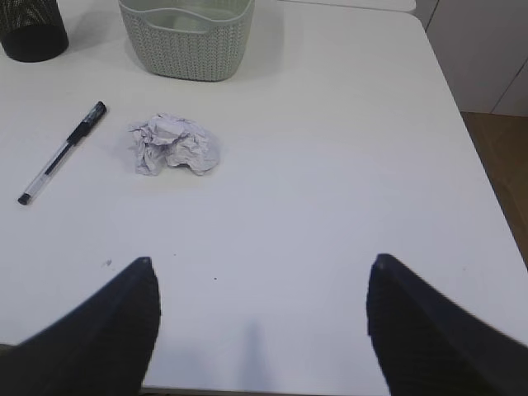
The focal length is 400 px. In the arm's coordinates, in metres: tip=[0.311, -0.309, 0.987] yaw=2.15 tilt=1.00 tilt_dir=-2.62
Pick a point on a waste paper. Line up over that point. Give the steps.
Waste paper: pixel (172, 144)
Spot straight below the gripper: (229, 375)
Gap right in the picture ≈ -0.065 m
Gap up in the picture ≈ 0.212 m
Picture right, in the arm's axes = (cos(yaw), sin(yaw)) = (cos(2.15), sin(2.15)) = (-0.547, 0.837)
Picture up, in the arm's axes = (-sin(yaw), cos(yaw)) = (-0.837, -0.547)
Move = gap right × picture right + gap up × picture up = -0.065 × (-0.547, 0.837) + 0.212 × (-0.837, -0.547) = (-0.142, -0.170) m
Goal = tip + move = (0.311, -0.309) + (-0.142, -0.170) = (0.169, -0.479) m
Distance to move = √((-0.142)² + (-0.170)²) = 0.222 m
Lined up before moving (within 0.02 m)? 0.222 ≥ 0.02, so no
